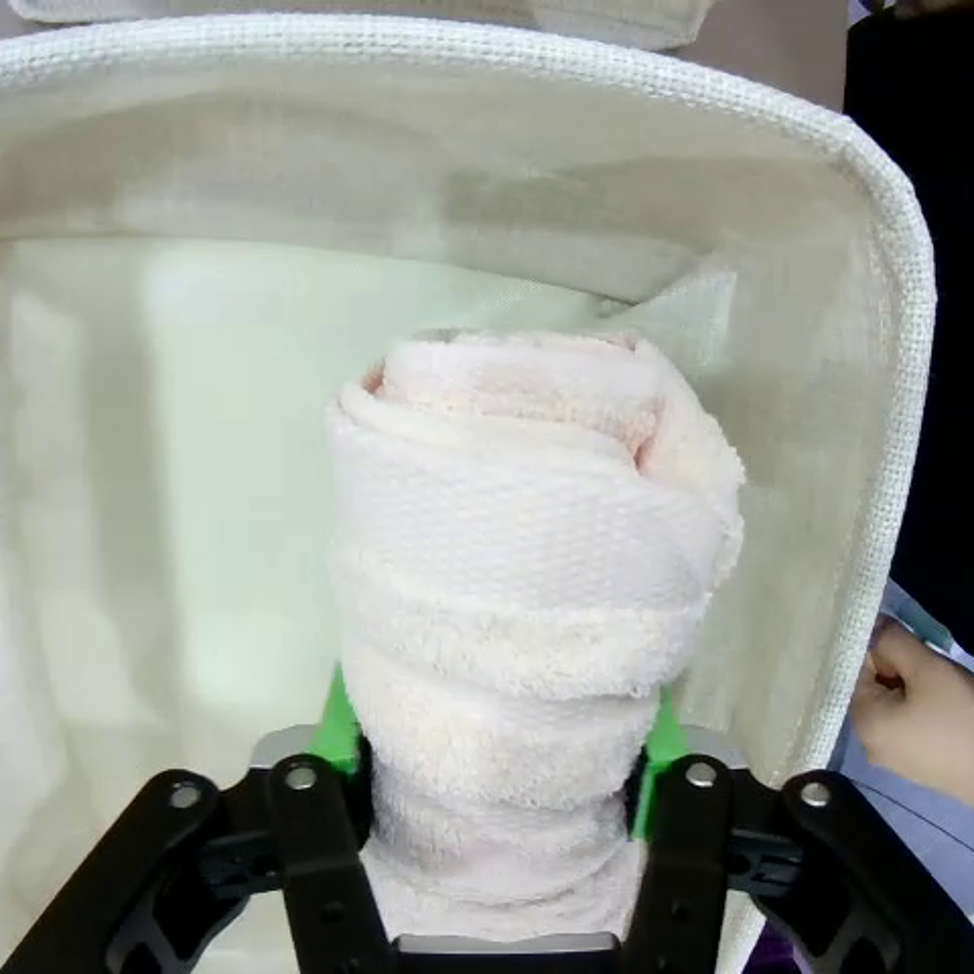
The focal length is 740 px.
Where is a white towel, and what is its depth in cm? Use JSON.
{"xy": [538, 532], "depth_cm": 9.5}
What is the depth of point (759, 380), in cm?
17.2
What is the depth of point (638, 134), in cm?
11.8
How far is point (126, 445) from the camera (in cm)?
20.2
